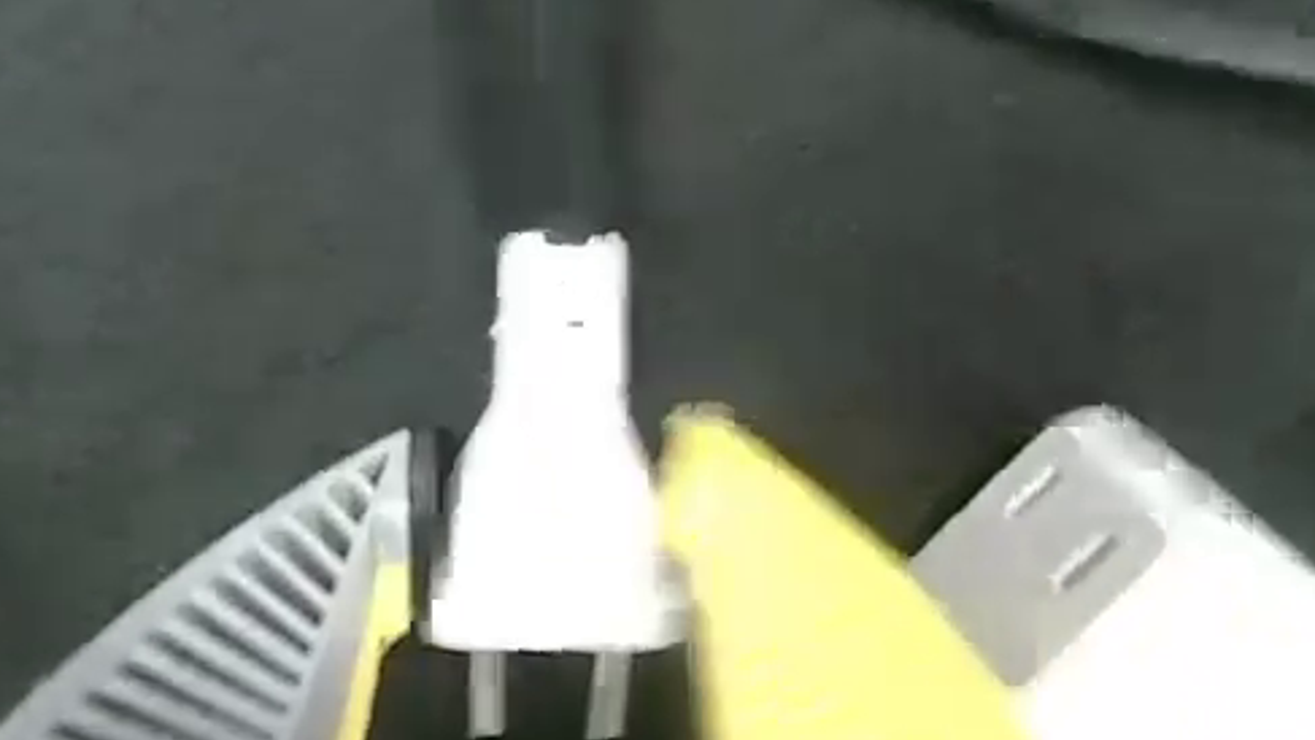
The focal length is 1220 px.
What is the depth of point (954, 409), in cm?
12.2
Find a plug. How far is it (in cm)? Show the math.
Position in the image: (554, 355)
Edges: (553, 653), (572, 242)
Apparent size = sqrt((572 - 553)^2 + (653 - 242)^2) = 411 px
Physical size: about 3.8 cm
Distance from the camera = focal length * physical size / apparent size = 1220 * 3.8 / 411 = 11.3 cm
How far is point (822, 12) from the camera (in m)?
0.11
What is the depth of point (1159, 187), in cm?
11.9
